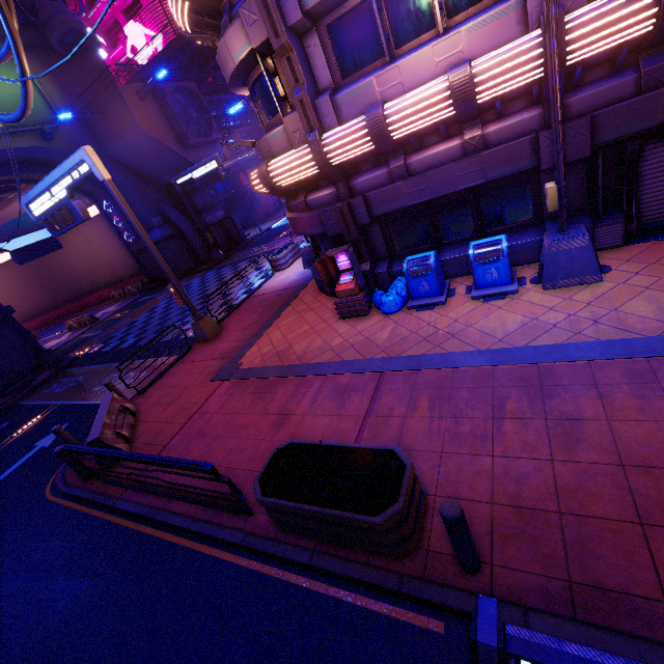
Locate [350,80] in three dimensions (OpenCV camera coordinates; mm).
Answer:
(449, -6228, 8219)

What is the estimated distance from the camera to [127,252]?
1296 inches

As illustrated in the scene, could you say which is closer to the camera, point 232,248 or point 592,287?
point 592,287

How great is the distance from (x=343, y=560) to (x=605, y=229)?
8.77 meters

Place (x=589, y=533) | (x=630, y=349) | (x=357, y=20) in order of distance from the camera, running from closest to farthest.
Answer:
(x=589, y=533), (x=630, y=349), (x=357, y=20)

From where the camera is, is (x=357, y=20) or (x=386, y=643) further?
(x=357, y=20)

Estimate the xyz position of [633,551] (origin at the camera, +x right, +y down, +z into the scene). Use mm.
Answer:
(2982, 2171, 3285)

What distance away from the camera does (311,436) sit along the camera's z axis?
638 cm

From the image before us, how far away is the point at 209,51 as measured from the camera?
112ft

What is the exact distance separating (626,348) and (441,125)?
18.9 feet

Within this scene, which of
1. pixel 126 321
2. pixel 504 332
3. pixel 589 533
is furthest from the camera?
pixel 126 321

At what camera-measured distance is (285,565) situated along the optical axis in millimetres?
4680

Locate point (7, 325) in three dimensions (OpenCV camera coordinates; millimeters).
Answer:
(-19241, -400, 19703)

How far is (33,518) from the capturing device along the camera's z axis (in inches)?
313

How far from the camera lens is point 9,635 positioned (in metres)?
5.46

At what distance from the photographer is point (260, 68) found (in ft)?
29.0

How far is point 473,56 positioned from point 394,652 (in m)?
9.81

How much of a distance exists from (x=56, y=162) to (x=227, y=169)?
101 ft

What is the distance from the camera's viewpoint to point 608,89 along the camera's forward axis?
6.55 meters

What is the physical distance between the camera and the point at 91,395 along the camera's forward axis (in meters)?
13.5

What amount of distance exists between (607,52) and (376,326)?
6912 millimetres

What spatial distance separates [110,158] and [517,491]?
111ft

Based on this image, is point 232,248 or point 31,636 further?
point 232,248
